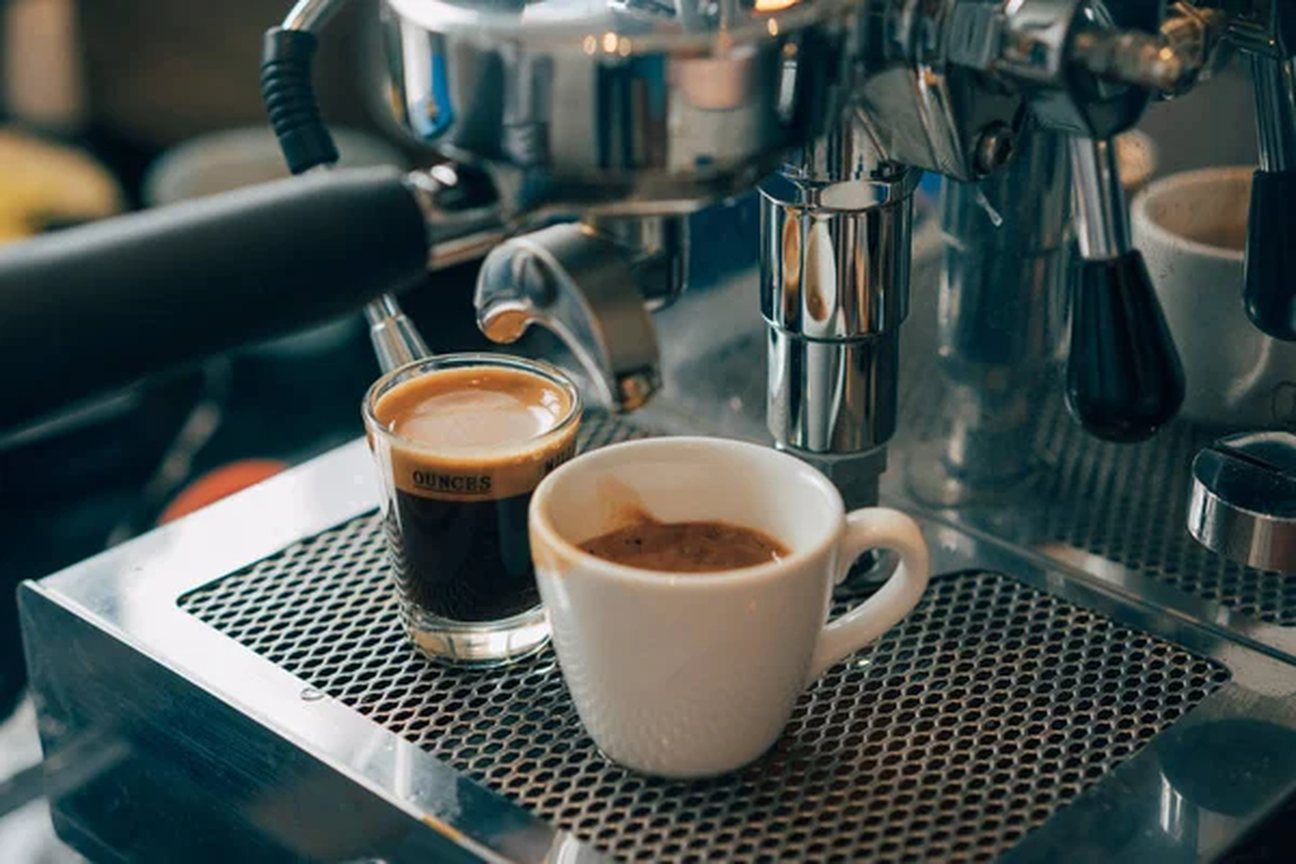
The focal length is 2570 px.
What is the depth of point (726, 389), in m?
0.740
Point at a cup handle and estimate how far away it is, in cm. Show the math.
Position in the image: (886, 597)
Edge pixels: (813, 679), (903, 515)
Size in pixels = sqrt((903 - 813)**2 + (679 - 515)**2) = 187 px
True size ~ 4.3 cm
Distance from the camera = focal length * true size / size in pixels = 2570 * 4.3 / 187 = 59.1 cm
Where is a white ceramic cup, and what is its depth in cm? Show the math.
Position in the image: (705, 625)
Edge pixels: (554, 642), (925, 543)
Size in pixels = sqrt((925 - 554)**2 + (642 - 543)**2) = 384 px
True size ~ 8.5 cm
Distance from the camera = focal length * true size / size in pixels = 2570 * 8.5 / 384 = 56.9 cm
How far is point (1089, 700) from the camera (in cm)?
60.4
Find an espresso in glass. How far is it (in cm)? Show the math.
Position in the image: (469, 497)
Edge pixels: (465, 664), (471, 355)
Size in pixels = sqrt((471 - 465)**2 + (664 - 355)**2) = 309 px
True size ~ 7.4 cm
Distance from the camera = focal length * true size / size in pixels = 2570 * 7.4 / 309 = 61.5 cm
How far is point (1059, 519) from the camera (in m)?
0.687
